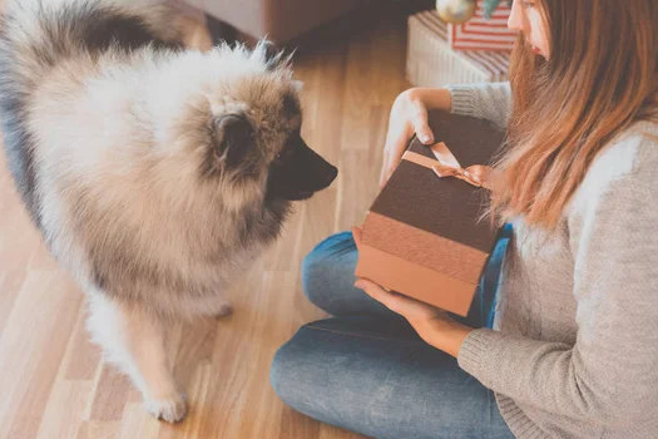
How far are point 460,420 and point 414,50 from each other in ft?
4.12

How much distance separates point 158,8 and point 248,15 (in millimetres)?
631

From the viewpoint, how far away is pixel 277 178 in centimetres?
122

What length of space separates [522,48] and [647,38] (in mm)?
266

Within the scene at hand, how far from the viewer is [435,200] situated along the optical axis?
41.6 inches

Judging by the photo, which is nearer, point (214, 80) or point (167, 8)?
point (214, 80)

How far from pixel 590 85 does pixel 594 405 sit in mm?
418

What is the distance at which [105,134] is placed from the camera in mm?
1140

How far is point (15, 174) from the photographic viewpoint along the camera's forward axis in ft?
4.66

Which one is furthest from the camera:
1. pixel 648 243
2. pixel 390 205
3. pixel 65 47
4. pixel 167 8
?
pixel 167 8

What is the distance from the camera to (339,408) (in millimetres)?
1340

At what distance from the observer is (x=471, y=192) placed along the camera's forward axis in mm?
1070

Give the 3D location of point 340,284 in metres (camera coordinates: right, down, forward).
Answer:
(0.02, 0.13, 1.54)

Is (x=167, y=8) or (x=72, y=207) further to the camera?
(x=167, y=8)

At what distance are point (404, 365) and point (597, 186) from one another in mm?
572

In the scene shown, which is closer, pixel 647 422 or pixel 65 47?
pixel 647 422

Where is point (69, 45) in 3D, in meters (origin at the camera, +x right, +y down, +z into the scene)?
(-0.45, -0.30, 1.32)

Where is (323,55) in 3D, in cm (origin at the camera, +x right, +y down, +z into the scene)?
(-2, -52, 238)

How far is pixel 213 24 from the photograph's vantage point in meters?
2.34

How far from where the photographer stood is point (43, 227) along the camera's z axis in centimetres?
136

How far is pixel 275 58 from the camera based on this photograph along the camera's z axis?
4.03 feet

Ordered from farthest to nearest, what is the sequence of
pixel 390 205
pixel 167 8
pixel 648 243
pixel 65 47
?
pixel 167 8, pixel 65 47, pixel 390 205, pixel 648 243

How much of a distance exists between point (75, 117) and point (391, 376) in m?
0.68
